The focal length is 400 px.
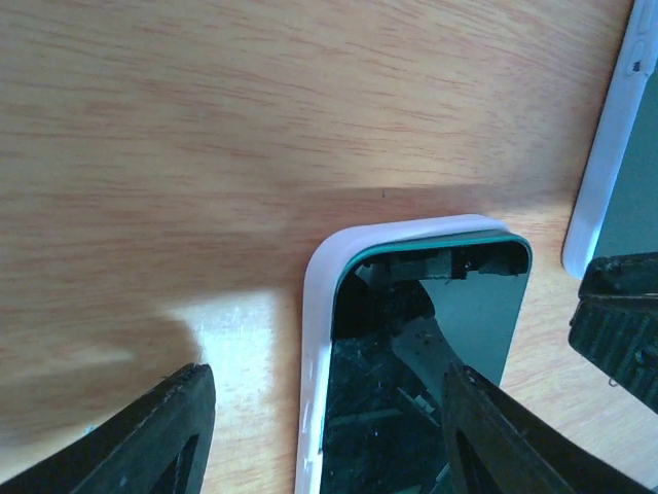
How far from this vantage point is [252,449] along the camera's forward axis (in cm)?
11.7

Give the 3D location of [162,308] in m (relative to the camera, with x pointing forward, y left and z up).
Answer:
(0.092, 0.037, -0.015)

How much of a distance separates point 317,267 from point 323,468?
0.06 meters

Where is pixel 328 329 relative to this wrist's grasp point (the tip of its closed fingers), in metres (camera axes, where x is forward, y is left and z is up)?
(0.005, 0.000, 0.012)

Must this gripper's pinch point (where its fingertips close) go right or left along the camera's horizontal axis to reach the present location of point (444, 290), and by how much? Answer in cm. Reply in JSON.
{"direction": "right", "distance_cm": 3.4}

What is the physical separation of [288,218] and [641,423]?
34.4 centimetres

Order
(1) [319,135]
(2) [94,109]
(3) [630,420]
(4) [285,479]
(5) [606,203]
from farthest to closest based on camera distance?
(3) [630,420] > (5) [606,203] > (4) [285,479] > (1) [319,135] > (2) [94,109]

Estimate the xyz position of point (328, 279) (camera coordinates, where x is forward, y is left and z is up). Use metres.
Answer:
(0.098, -0.001, -0.009)

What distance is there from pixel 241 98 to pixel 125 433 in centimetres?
6.7

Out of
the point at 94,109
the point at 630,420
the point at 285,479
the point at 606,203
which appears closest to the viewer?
the point at 94,109

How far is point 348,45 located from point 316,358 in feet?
0.26

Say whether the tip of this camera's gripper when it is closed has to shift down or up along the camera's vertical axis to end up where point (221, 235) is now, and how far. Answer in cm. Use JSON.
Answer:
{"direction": "up", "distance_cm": 3.6}

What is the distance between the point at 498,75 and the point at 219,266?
0.10 m

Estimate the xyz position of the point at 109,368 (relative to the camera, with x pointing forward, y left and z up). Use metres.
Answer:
(0.089, 0.048, -0.028)

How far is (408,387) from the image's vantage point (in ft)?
0.40

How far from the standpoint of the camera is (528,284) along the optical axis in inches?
6.54

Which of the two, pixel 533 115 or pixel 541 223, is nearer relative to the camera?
pixel 533 115

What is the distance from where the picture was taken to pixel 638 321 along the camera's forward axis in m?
0.09

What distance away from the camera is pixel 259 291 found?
0.10m

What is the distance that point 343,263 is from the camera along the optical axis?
96 millimetres

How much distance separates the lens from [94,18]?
0.231 feet

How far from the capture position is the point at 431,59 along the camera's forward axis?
109mm

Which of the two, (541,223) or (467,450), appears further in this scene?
(541,223)

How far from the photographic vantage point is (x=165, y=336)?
0.09 m

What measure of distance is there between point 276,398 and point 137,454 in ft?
0.18

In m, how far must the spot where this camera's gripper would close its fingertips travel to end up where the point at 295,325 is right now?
0.02

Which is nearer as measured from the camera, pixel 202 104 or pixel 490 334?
pixel 202 104
